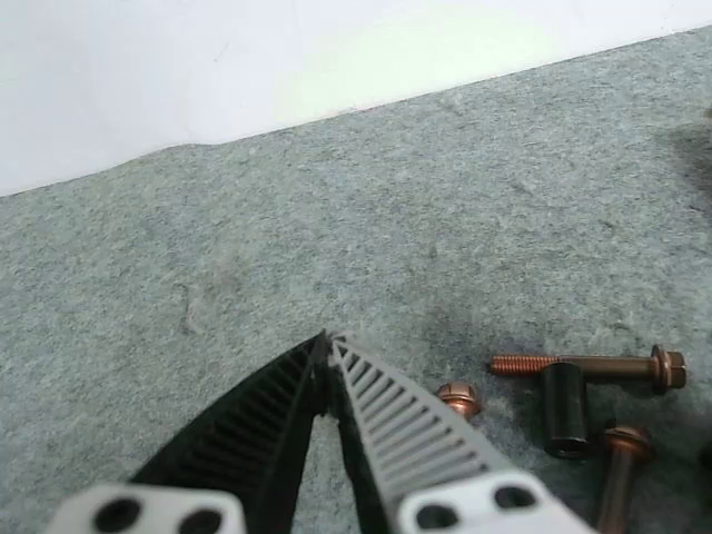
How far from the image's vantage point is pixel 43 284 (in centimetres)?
32.9

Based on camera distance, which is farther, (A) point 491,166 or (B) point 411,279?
(A) point 491,166

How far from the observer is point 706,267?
9.49 inches

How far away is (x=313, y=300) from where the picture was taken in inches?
10.73

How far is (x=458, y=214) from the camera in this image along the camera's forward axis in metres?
0.305

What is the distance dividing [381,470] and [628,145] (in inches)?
12.42

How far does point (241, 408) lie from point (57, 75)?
15.30 inches

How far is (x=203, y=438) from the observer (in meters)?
0.090

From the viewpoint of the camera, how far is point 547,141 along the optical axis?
1.126 ft

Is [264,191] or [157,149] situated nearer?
[264,191]

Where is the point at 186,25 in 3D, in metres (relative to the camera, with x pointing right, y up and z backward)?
(-0.124, 0.179, -0.372)

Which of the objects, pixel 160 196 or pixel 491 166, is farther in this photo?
pixel 160 196

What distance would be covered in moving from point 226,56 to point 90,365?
0.251 metres

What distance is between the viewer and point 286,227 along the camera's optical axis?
0.326 m

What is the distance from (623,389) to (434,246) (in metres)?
0.121

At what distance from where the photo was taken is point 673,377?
191mm

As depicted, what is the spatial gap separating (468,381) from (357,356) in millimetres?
114

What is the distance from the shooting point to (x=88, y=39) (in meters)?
0.369

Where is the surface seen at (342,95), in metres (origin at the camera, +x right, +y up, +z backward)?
(-0.011, 0.145, -0.423)

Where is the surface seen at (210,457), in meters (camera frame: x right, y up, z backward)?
(-0.024, -0.032, -0.086)

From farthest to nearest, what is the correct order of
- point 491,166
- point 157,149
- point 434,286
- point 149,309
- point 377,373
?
point 157,149 → point 491,166 → point 149,309 → point 434,286 → point 377,373

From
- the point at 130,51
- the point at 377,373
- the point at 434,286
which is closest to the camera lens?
the point at 377,373

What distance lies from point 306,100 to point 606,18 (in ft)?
0.840
